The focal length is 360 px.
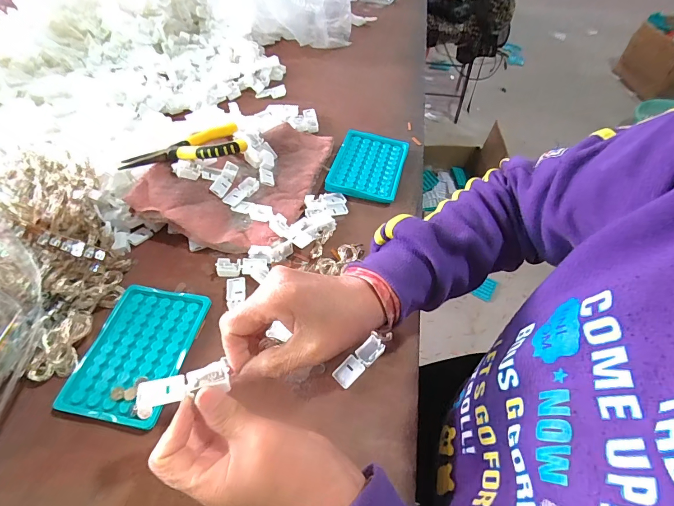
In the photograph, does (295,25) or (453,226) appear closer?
(453,226)

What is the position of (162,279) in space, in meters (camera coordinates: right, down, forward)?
(-0.203, 0.031, 0.416)

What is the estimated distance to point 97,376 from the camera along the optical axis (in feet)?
1.11

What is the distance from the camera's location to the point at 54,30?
2.287 ft

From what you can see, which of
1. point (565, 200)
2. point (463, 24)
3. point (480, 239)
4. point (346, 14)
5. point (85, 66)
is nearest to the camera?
point (565, 200)

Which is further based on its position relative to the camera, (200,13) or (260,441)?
(200,13)

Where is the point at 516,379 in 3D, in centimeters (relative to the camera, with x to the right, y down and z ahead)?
(12.7, 9.0, 25.5)

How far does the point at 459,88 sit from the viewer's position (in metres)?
1.87

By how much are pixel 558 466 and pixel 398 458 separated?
5.37 inches

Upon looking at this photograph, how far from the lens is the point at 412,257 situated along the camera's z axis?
29.1 centimetres

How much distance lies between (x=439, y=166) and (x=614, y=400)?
4.749 feet

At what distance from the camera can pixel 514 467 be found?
0.24 m

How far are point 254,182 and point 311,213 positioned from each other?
0.303ft

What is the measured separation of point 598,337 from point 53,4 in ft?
3.34

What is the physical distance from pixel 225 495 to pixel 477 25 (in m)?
1.87

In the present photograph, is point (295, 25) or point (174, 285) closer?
point (174, 285)

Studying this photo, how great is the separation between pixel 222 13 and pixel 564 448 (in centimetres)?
87.6

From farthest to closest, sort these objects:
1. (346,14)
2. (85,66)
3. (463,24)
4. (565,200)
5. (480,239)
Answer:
(463,24) > (346,14) > (85,66) > (480,239) > (565,200)

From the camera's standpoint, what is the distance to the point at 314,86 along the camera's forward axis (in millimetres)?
674

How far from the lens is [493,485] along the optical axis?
0.856ft

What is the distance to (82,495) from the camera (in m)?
0.29

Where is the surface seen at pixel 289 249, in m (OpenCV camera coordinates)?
(-0.058, -0.004, 0.437)

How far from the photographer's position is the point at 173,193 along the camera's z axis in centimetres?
44.2
